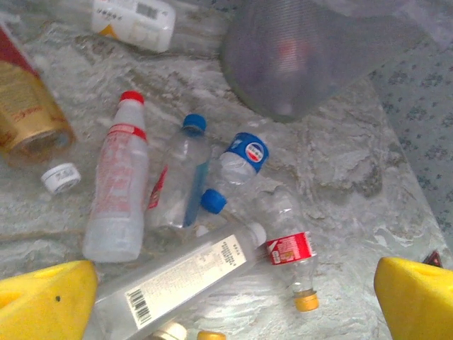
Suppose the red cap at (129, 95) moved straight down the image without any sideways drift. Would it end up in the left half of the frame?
yes
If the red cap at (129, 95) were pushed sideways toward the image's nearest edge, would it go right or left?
left
